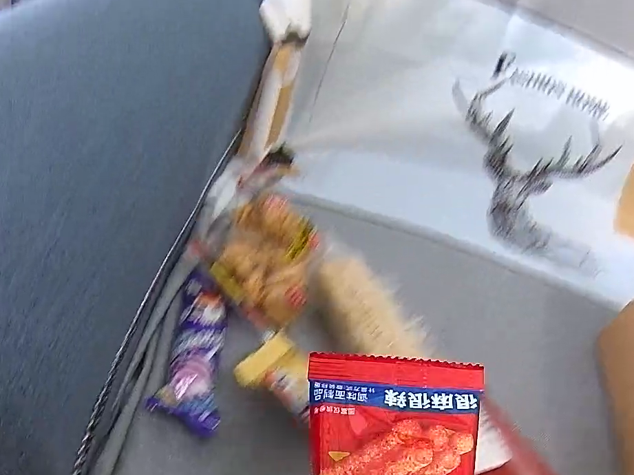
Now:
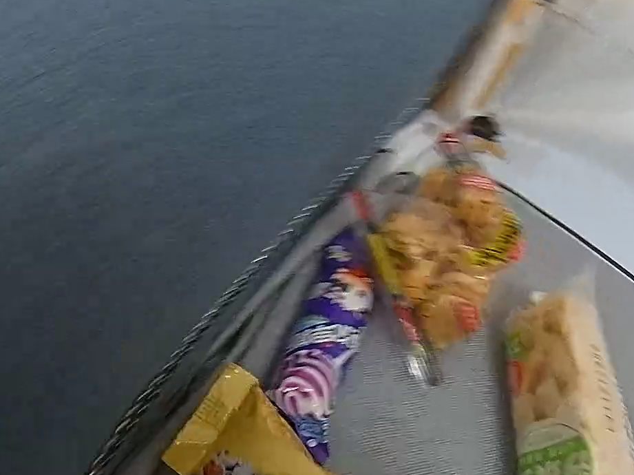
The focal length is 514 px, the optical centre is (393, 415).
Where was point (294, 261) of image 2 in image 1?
[165, 302]
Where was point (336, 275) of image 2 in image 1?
[195, 301]
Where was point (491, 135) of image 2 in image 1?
[287, 161]
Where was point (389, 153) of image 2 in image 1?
[212, 202]
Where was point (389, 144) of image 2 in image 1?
[211, 195]
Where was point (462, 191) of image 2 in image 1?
[265, 214]
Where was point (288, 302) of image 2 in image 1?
[168, 329]
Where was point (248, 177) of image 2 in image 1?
[126, 248]
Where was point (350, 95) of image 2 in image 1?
[172, 175]
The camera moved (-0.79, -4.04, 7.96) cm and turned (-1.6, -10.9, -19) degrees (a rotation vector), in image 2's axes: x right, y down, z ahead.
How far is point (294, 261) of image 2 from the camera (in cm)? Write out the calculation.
In image 1: (165, 302)
Lens distortion: too large to triangulate
Depth ≈ 21.5 cm
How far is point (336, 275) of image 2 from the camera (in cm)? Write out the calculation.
In image 1: (195, 301)
Lens distortion: too large to triangulate
Depth ≈ 21.1 cm
